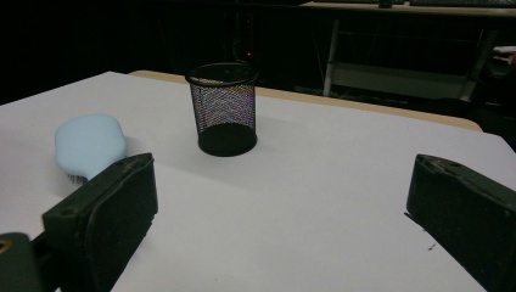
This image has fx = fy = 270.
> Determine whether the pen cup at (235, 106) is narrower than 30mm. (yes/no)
no
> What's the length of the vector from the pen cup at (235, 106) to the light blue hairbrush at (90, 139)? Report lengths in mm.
172
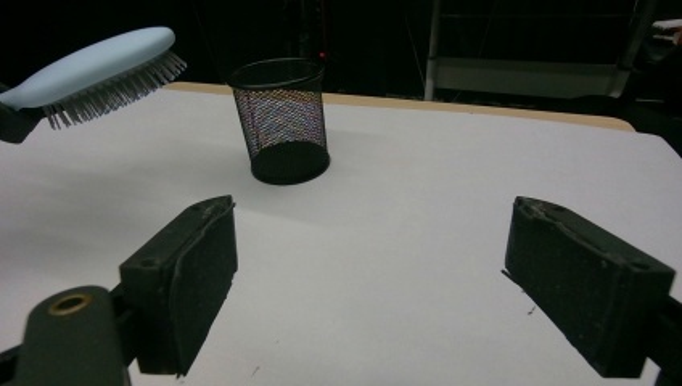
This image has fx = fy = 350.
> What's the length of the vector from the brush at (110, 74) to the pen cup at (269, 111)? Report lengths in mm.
117
